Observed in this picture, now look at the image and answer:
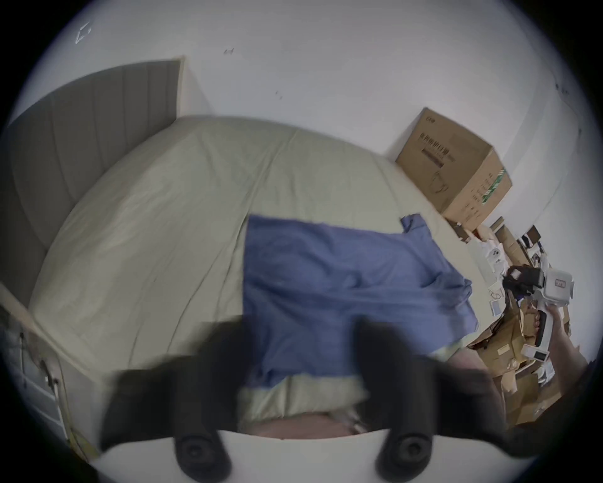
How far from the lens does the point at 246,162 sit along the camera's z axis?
497 mm

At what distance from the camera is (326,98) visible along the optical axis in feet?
2.635

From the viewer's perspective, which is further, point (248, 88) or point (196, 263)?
point (248, 88)

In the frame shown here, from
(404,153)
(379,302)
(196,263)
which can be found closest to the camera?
(196,263)

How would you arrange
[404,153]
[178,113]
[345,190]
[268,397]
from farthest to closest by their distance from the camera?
[404,153] > [178,113] > [345,190] > [268,397]

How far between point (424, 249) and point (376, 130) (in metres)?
0.913

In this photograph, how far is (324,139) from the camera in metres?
0.886

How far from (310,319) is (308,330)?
19 mm

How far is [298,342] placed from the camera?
0.759 feet

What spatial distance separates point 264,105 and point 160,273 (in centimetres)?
100.6

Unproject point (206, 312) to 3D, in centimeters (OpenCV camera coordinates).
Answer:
(-13.7, 10.1, 22.1)

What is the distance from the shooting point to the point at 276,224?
1.205 ft

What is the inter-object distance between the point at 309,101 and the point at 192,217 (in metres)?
0.939

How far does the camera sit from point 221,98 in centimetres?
72.4

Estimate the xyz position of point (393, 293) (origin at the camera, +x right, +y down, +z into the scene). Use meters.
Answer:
(0.194, 0.107, 0.337)

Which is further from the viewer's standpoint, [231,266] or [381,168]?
[381,168]

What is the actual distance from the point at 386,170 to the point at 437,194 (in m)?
0.336

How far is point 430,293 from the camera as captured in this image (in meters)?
0.366

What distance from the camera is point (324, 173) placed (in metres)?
0.586

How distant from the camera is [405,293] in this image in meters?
0.344

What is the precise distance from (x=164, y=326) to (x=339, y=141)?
111.6cm

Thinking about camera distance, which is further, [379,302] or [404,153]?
[404,153]

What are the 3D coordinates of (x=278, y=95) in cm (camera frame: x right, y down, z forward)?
(-12.9, -81.6, 77.1)
